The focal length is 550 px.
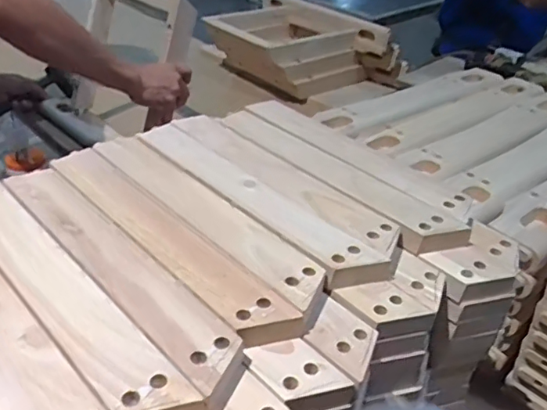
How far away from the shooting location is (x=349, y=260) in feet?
1.34

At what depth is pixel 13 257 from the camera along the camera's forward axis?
15.40 inches

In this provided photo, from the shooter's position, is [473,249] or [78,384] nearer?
[78,384]

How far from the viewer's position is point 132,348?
0.33 m

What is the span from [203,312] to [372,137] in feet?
1.62

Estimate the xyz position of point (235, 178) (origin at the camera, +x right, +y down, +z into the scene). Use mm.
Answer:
(-34, -25, 498)

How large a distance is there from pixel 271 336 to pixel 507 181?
0.88 m

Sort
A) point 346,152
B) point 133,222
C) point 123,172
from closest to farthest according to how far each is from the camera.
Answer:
point 133,222 → point 123,172 → point 346,152

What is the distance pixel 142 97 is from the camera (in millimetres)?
901

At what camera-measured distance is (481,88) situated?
40.04 inches

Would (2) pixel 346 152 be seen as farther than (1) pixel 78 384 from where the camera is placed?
Yes

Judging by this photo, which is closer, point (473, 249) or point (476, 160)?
point (473, 249)

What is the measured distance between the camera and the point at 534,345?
610 mm

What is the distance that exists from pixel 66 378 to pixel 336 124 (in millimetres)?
625

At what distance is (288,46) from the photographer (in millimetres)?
1243

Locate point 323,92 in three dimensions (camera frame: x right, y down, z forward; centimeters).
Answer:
(12.9, -28.9, 140.9)

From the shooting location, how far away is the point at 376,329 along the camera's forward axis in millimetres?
382

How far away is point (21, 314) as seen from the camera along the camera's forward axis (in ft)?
1.14

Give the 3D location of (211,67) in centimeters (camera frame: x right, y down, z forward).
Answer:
(-17.3, -38.3, 152.5)

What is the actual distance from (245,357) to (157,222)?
140 millimetres

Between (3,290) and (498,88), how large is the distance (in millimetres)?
906

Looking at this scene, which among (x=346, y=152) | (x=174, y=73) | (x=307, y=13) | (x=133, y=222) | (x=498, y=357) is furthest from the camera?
(x=307, y=13)

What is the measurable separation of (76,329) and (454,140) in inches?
36.79
